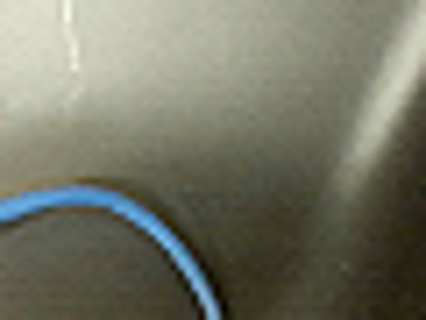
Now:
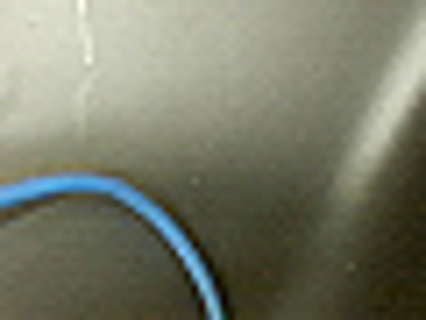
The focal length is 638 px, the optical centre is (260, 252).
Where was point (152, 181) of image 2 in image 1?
[145, 188]
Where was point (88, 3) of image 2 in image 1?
[74, 10]
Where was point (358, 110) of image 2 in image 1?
[351, 109]
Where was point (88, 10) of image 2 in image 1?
[75, 17]
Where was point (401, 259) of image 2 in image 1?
[398, 259]
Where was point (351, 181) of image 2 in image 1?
[346, 181]
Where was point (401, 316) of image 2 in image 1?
[400, 316]
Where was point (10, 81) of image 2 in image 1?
out of view
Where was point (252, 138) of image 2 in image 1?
[245, 141]
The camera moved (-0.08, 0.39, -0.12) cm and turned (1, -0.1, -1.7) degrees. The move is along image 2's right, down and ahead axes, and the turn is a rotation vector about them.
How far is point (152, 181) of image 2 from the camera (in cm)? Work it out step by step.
Same point in image 1: (145, 188)
Lens distortion: small
Corrected for the turn = (145, 188) rotated by (-1, 0.1, 1.7) degrees = (148, 196)
Disparity in y = 196 - 181 = 15 px
Pixels from centre = 196 - 252 = -56 px
Depth = (focal length · move down - pixels from centre · move ahead) / disparity = (638 · 0.39 - (-56) · (-0.12)) / 15 = (248.82 - 6.72) / 15 = 242.1 / 15 = 16.1 cm
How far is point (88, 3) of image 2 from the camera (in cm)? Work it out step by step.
Same point in image 1: (74, 10)
Lens distortion: small
Corrected for the turn = (74, 10) rotated by (-1, 0.1, 1.7) degrees = (83, 17)
Disparity in y = 17 - 3 = 14 px
Pixels from centre = 17 - 252 = -235 px
Depth = (focal length · move down - pixels from centre · move ahead) / disparity = (638 · 0.39 - (-235) · (-0.12)) / 14 = (248.82 - 28.2) / 14 = 220.62 / 14 = 15.8 cm
